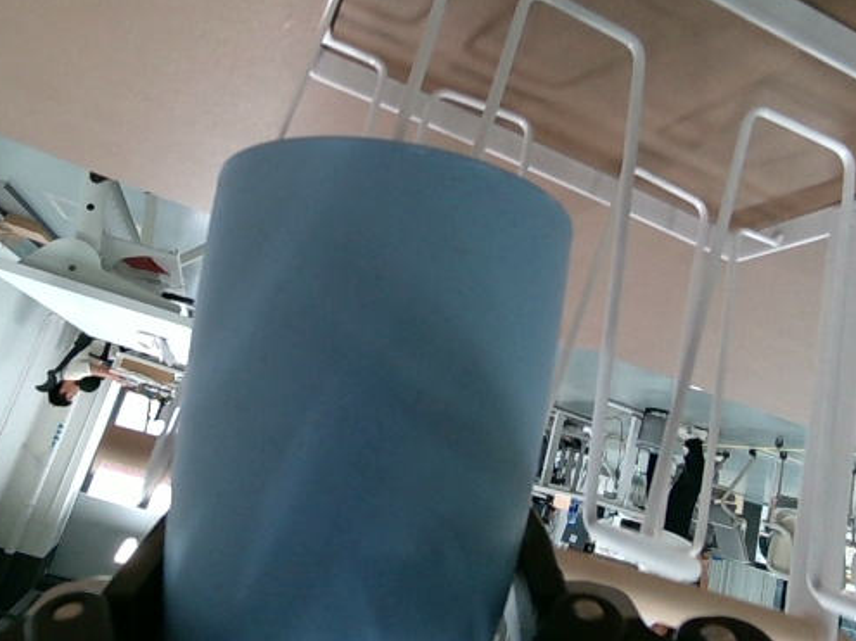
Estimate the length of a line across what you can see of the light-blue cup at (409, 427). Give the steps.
True span: about 6.3 cm
Edge pixels: (181, 399), (538, 444)
Apparent span = sqrt((538 - 181)^2 + (444 - 399)^2) = 360 px
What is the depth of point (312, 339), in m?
0.10
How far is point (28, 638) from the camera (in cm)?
10.4
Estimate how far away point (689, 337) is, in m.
0.24
